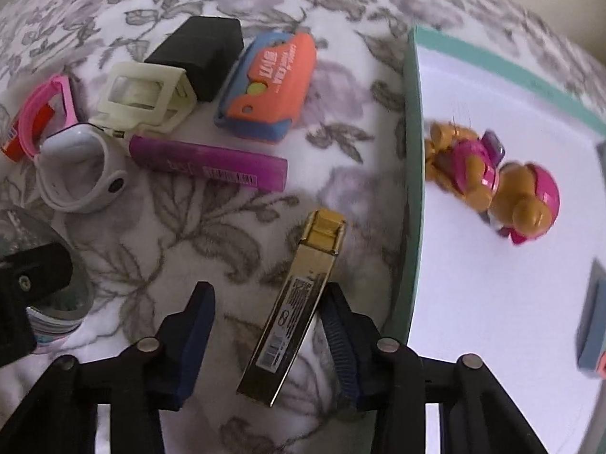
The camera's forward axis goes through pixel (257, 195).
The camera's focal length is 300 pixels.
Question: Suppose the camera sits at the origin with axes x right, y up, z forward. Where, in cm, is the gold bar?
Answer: (1.0, -3.7, 10.8)

